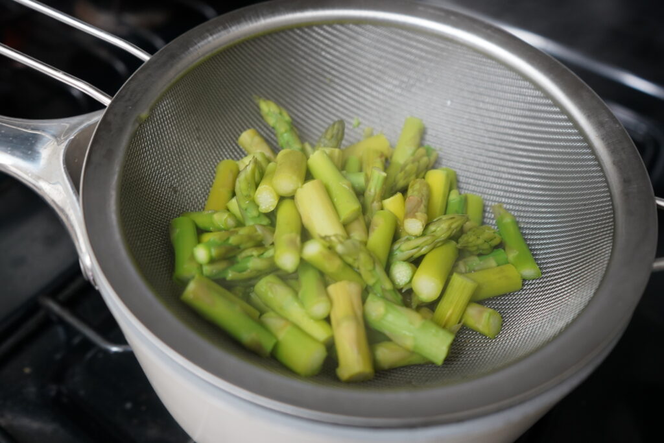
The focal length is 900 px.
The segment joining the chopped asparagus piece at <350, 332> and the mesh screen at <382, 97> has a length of 5 inches.
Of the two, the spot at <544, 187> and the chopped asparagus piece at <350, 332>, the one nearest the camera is the chopped asparagus piece at <350, 332>.
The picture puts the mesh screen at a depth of 16 inches.
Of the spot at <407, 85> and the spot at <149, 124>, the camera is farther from the spot at <407, 85>.
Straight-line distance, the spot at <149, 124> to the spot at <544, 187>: 6 inches.
